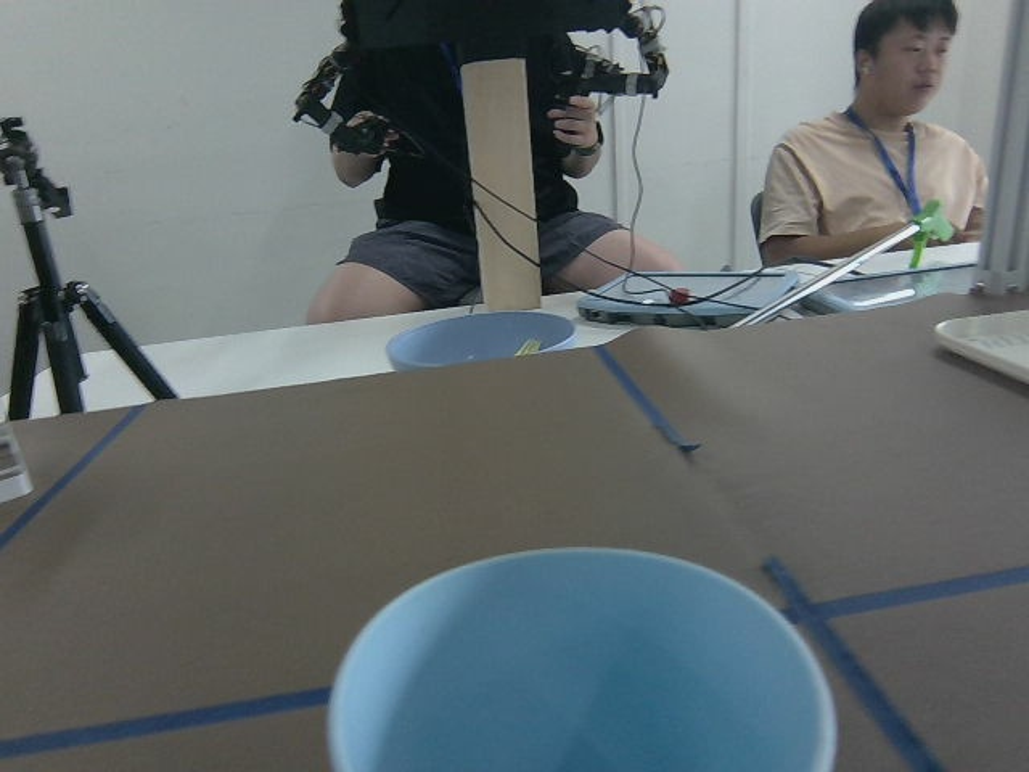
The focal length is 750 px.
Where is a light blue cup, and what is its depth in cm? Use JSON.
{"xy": [484, 336], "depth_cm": 84.3}
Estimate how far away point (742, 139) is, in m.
2.540
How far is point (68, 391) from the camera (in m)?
0.744
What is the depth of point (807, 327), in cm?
67.2
